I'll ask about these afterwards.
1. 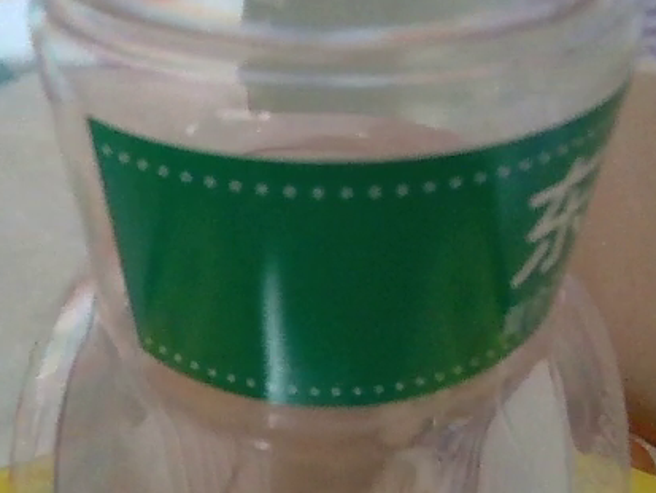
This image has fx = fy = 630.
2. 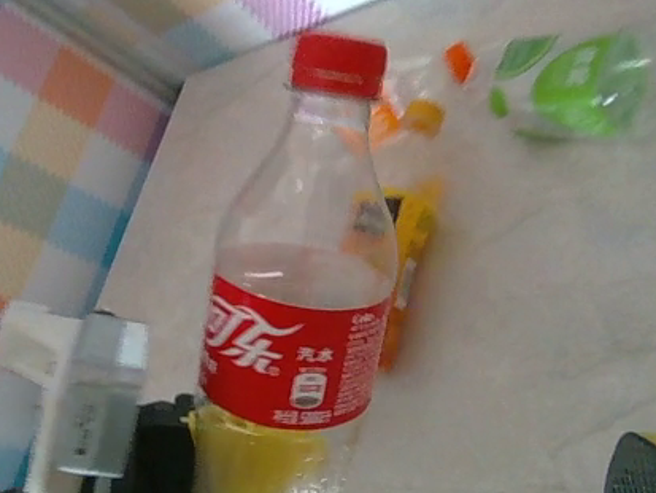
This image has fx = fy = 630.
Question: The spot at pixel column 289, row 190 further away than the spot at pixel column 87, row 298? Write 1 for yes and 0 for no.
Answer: 0

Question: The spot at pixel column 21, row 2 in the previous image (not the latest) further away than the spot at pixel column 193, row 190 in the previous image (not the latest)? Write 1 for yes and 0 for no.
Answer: 1

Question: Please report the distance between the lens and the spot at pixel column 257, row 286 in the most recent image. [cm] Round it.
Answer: 20 centimetres

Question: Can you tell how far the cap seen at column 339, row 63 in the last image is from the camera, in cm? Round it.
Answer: 19 centimetres

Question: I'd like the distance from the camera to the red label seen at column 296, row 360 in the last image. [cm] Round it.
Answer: 20 centimetres

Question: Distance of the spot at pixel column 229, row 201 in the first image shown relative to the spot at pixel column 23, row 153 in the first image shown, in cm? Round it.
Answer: 52 centimetres

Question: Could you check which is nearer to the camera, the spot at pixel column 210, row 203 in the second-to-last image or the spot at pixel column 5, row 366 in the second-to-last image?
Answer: the spot at pixel column 210, row 203 in the second-to-last image

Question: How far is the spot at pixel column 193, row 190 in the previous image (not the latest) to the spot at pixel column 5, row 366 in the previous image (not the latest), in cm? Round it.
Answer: 44 centimetres

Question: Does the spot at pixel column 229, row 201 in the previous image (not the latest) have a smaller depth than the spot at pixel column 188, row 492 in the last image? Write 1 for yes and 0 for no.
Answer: 1

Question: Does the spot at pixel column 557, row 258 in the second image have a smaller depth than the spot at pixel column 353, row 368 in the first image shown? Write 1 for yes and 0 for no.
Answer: 0

